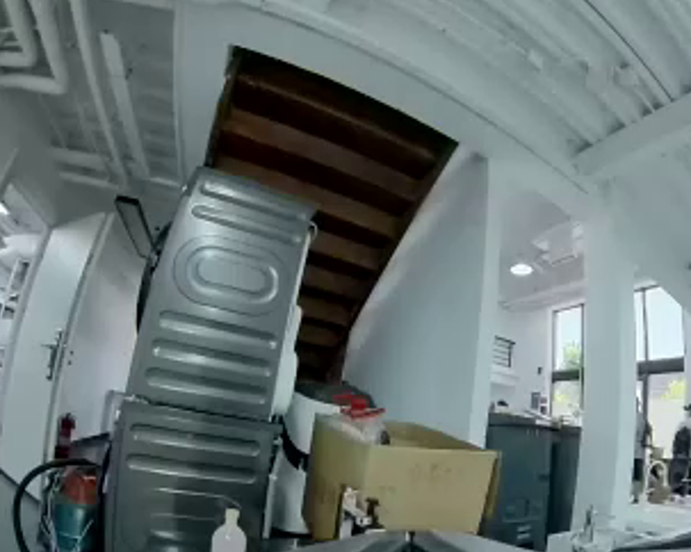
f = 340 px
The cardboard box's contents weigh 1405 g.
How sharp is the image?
Somewhat soft and low-resolution
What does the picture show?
Two stacked grey metal appliances with ribbed panels stand beneath a wooden staircase, next to an open cardboard box in a white room.
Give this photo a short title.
Stacked appliances under the stairs
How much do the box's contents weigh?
1405 g
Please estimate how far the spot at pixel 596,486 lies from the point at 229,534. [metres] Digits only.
1.8
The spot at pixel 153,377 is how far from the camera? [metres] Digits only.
1.0
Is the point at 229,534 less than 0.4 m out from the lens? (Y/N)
N
